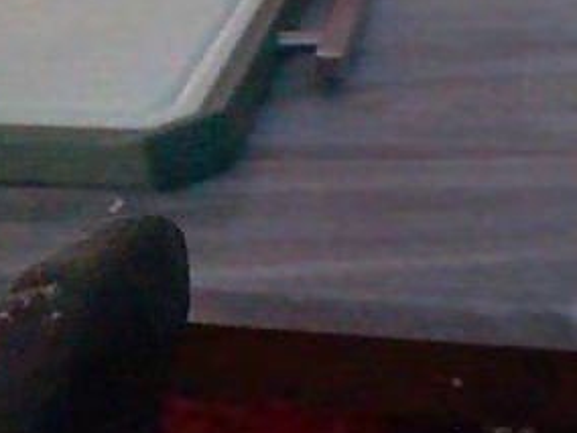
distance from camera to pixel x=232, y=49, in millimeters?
334 millimeters
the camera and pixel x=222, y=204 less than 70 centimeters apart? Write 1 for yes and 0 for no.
1
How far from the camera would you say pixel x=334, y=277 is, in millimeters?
244 millimeters
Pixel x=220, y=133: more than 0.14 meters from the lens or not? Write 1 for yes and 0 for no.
1
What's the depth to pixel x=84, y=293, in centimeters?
7.8 centimeters
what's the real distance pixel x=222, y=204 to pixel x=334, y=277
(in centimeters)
5.4 centimeters
